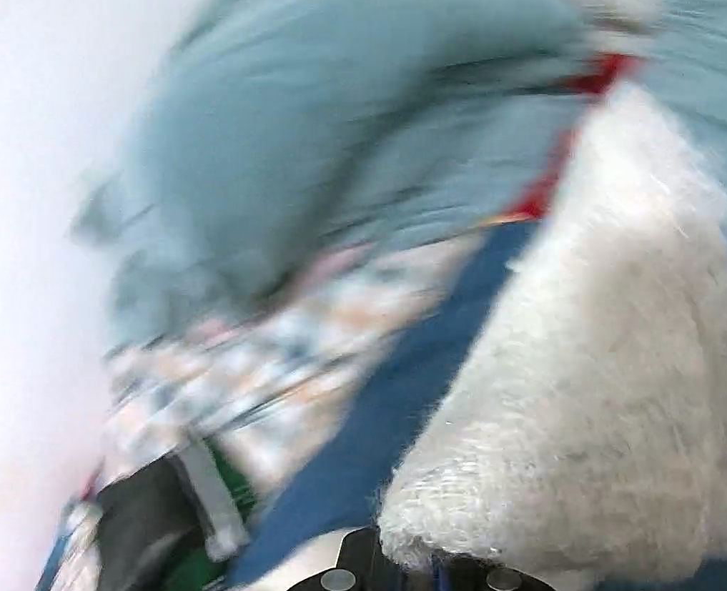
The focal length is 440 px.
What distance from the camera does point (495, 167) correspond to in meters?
0.463

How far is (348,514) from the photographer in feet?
1.061

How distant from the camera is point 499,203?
0.455m

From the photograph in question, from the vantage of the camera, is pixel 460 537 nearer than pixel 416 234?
Yes

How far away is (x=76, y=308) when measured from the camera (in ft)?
2.892

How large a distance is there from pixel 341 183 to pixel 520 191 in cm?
19.7

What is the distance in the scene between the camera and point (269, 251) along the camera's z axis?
0.525 metres

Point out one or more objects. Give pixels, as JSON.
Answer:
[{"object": "light teal duvet", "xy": [365, 110]}]

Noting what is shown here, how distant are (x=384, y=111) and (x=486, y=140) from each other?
11.9 centimetres

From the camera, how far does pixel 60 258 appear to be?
84.1 centimetres

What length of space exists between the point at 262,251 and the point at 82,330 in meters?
0.672

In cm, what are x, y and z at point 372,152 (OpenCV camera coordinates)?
(0.6, -16.0, 47.3)

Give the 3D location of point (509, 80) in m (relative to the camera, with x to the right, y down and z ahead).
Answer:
(0.162, -0.267, 0.464)

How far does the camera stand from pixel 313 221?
51.2cm

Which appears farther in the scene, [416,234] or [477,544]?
[416,234]

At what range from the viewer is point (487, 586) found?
0.211 ft

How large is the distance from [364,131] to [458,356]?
0.262 metres
